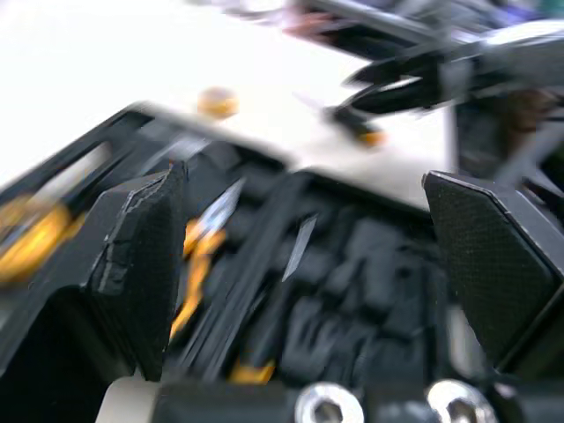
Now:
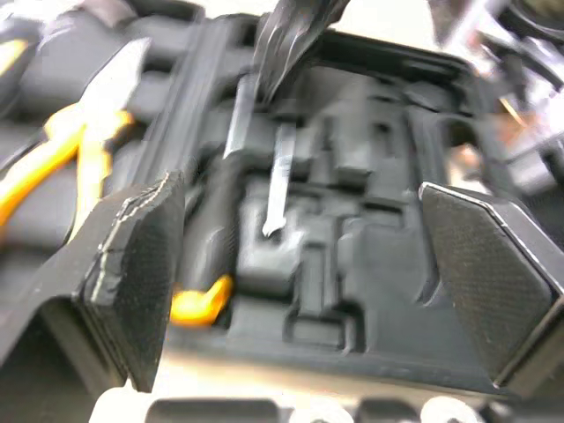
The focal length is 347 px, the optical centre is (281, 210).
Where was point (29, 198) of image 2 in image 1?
hidden
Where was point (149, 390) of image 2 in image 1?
on the gripper
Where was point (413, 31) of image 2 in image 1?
hidden
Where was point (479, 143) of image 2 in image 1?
hidden
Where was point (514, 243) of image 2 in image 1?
on the gripper
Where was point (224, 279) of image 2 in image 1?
[271, 365]
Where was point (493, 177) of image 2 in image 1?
hidden
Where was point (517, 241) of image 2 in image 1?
on the gripper
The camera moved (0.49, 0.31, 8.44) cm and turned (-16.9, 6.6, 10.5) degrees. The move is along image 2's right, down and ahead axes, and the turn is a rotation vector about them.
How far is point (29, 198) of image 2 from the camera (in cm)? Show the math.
Match in image 1: hidden, so can't triangulate
Depth ≈ 16.4 cm
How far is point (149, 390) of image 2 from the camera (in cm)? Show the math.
Match in image 1: it moves with the camera, so can't triangulate
Depth ≈ 6.9 cm
